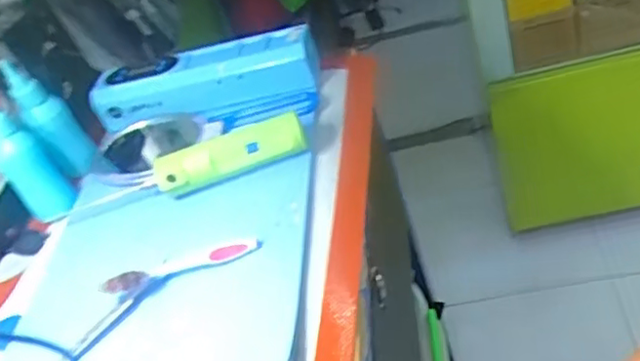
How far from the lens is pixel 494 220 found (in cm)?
139.5

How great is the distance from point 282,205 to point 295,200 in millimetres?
11

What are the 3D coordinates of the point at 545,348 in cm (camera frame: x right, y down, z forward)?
(49.5, 37.1, 131.9)

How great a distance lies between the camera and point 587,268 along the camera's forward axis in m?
1.270

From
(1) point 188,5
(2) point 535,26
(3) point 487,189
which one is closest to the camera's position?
(2) point 535,26

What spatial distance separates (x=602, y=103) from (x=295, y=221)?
87.7cm

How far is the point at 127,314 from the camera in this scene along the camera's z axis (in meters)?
0.447

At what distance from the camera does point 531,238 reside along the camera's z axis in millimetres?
1347

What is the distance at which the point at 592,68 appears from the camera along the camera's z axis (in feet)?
3.475

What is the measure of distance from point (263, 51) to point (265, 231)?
19.2 cm

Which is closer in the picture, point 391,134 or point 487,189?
point 487,189

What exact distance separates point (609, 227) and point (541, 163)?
0.258 metres

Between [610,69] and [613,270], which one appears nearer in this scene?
[610,69]

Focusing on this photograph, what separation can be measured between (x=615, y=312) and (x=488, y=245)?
1.020 ft

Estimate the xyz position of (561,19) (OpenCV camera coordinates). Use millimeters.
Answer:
(412, -277, 1014)

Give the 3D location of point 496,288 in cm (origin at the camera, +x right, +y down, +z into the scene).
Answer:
(37.4, 22.9, 128.6)

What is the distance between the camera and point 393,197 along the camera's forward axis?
977 millimetres

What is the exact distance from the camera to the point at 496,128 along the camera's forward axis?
1170mm

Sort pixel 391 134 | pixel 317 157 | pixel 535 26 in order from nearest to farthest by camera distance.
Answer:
pixel 317 157, pixel 535 26, pixel 391 134

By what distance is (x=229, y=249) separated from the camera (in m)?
0.450

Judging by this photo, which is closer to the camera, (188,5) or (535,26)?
(535,26)

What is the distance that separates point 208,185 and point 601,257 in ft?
3.458

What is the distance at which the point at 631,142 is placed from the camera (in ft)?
3.918
